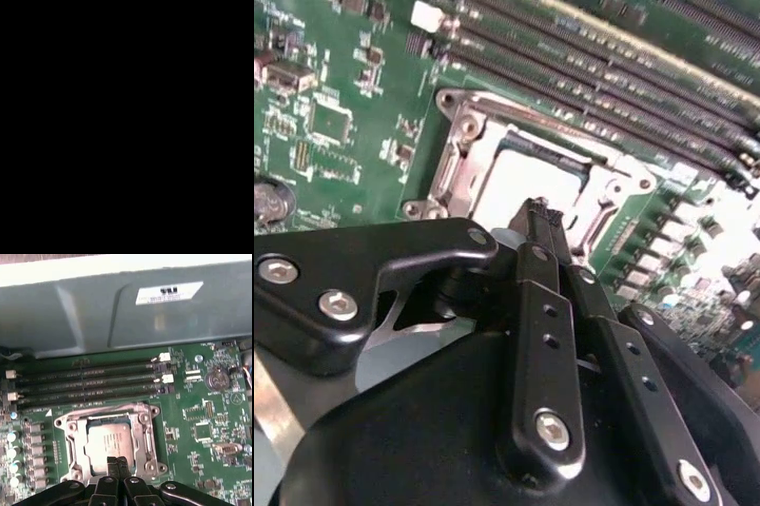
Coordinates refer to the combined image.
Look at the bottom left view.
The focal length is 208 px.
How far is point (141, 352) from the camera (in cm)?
20.8
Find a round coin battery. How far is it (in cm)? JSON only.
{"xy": [218, 378], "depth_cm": 20.3}
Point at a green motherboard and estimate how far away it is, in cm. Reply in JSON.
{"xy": [202, 427], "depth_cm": 20.4}
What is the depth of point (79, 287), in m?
0.090
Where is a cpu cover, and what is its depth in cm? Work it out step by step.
Position in the image: (144, 434)
Edges: (65, 444), (154, 440)
Size in the image = sqrt((154 - 65)^2 + (444 - 440)^2) = 89 px
Physical size ≈ 8.4 cm
Depth = focal length * physical size / size in the image = 208 * 8.4 / 89 = 19.6 cm
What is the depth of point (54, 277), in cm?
6.0
